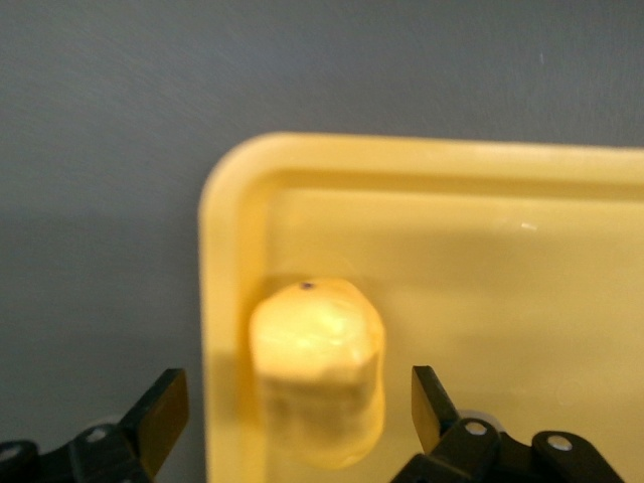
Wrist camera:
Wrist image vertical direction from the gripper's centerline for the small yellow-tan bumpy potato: Up
